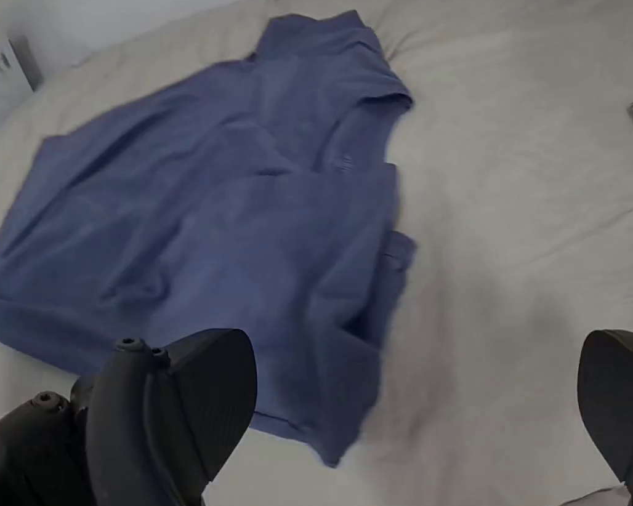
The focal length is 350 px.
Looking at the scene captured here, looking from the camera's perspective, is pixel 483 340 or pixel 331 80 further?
pixel 331 80

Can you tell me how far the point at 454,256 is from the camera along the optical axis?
0.212m

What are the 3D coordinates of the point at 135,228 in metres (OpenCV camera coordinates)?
(-0.169, -0.014, 0.306)

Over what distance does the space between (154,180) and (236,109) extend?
0.398 feet

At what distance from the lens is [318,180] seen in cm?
27.3

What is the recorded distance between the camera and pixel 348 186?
0.262 metres

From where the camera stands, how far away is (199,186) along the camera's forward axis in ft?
1.045

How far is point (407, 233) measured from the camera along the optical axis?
23.4cm

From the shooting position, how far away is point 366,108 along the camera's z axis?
312 mm

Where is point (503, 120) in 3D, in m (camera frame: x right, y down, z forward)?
(0.165, -0.116, 0.263)

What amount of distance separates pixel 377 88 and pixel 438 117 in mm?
68

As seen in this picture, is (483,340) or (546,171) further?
(546,171)

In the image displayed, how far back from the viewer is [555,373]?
15.5 centimetres

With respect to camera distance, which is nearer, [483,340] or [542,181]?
[483,340]

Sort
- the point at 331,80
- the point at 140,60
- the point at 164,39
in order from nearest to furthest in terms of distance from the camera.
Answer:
the point at 331,80 → the point at 140,60 → the point at 164,39

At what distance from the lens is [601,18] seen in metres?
0.294

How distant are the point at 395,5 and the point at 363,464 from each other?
627 mm

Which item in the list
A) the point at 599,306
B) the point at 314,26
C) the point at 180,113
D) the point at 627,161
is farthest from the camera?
the point at 314,26

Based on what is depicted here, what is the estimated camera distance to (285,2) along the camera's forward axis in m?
0.671

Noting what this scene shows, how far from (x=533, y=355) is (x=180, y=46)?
0.836 m

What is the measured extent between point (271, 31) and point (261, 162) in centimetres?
30.2

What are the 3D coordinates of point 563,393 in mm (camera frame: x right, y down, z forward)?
(122, 84, 148)

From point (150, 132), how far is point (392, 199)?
0.340 meters
